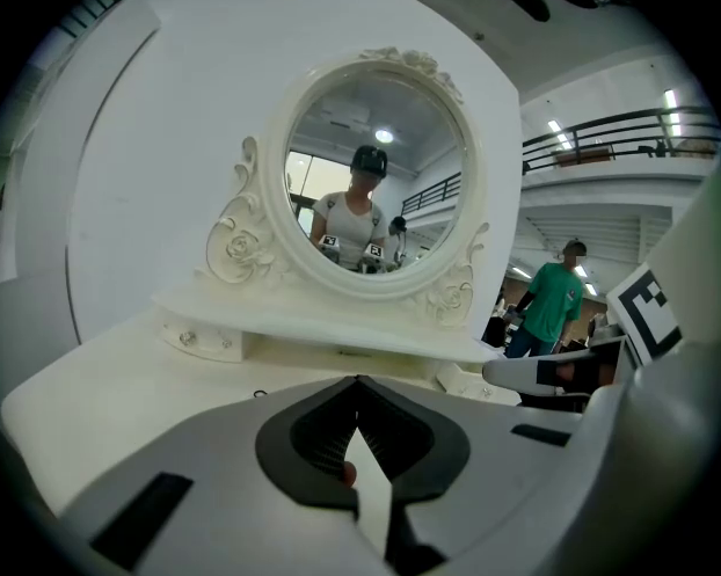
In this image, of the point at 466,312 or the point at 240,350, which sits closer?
the point at 240,350

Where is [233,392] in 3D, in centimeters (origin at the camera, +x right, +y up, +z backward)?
(-18.1, -15.0, -19.5)

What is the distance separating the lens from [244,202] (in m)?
0.289

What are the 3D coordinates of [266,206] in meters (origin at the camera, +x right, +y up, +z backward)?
(-0.182, 0.157, -0.296)

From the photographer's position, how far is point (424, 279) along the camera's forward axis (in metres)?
0.396

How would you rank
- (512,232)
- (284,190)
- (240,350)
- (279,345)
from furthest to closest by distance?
(512,232)
(279,345)
(284,190)
(240,350)

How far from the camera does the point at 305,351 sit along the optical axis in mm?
357

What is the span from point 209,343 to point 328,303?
0.784 feet

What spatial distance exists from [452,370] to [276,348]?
14.44 inches

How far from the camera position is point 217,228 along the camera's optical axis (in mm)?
285

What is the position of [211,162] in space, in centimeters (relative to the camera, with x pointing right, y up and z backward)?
(-31.3, 26.6, -25.3)

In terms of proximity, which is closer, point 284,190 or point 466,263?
point 284,190

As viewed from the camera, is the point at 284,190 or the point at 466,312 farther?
the point at 466,312

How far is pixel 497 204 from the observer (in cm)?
44.0

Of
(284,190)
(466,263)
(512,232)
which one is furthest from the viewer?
(512,232)

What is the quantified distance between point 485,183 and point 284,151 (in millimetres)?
500

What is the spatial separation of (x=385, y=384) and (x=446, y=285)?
1.285 ft

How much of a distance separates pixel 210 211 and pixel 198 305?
0.200 metres

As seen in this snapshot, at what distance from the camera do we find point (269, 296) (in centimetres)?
34.4

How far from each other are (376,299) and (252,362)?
0.278 metres

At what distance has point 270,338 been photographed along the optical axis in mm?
357

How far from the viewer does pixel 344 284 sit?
0.362 meters

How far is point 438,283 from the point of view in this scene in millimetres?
420
